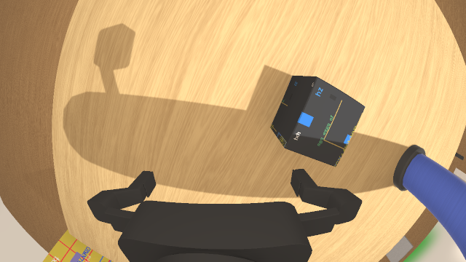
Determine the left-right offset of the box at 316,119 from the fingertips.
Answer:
right by 7.5 centimetres
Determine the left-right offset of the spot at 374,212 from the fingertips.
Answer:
right by 28.9 centimetres
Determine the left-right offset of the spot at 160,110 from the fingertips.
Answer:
left by 7.2 centimetres
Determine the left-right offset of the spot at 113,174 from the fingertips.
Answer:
left by 16.6 centimetres
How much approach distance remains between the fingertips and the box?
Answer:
1.4 centimetres
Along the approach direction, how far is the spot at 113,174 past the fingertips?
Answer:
7.3 centimetres
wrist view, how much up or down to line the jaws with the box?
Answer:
up by 4.4 centimetres
